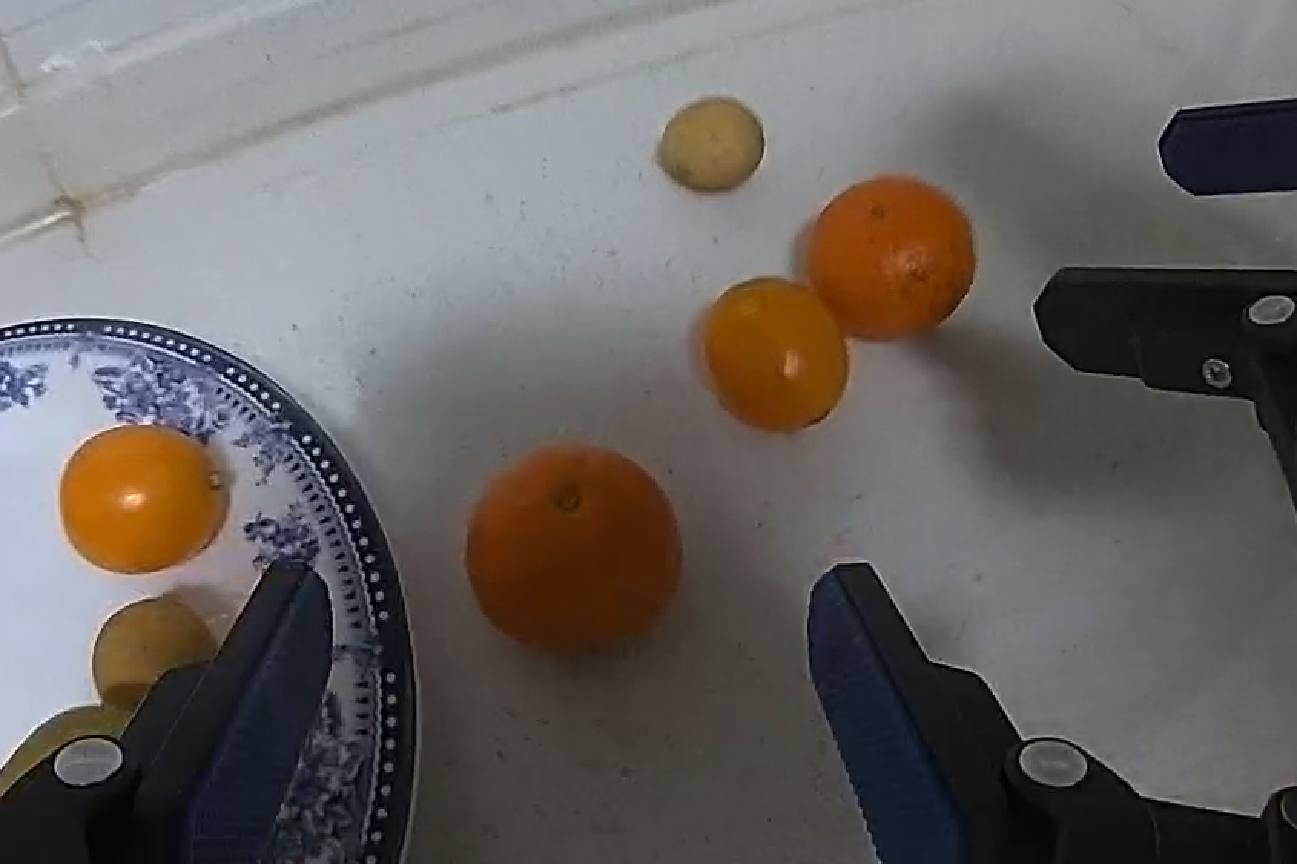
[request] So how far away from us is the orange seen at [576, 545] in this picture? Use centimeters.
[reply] 15.8cm
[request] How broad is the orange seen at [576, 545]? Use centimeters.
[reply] 3.8cm
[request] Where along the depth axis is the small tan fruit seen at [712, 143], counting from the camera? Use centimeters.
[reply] 24.9cm
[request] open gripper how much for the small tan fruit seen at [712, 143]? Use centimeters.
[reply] 2.8cm
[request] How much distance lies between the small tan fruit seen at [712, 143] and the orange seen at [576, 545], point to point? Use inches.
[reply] 5.2in
